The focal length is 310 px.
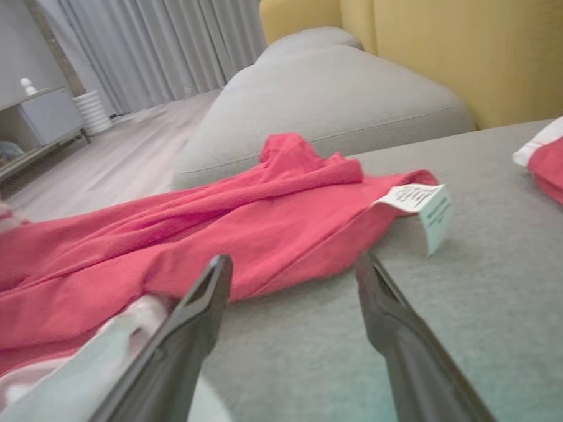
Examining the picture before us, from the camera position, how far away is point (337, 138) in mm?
505

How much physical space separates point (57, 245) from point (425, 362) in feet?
0.871

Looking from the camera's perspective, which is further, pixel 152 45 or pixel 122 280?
pixel 152 45

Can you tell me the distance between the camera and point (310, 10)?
2.345m

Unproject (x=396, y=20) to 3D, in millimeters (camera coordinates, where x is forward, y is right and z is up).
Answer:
(961, 350, 580)

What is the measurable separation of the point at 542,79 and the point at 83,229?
56.4cm

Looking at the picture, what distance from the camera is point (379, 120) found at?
50.2 centimetres

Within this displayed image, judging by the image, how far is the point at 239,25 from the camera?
3.195 meters

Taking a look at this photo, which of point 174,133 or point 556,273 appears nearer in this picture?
point 556,273

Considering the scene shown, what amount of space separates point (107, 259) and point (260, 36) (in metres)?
3.521

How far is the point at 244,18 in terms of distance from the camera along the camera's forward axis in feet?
10.368

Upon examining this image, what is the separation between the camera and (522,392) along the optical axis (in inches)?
4.04

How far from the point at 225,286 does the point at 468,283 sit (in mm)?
123

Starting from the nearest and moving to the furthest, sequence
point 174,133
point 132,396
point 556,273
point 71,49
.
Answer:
point 132,396, point 556,273, point 174,133, point 71,49

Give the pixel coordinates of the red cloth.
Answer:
(190,232)

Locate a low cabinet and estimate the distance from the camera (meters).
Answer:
(10, 124), 2.242 meters

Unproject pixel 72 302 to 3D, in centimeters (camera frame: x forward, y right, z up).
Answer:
(17.4, -12.1, -5.3)

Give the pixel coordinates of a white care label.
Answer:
[420,204]

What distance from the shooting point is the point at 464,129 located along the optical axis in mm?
505

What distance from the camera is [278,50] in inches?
68.85
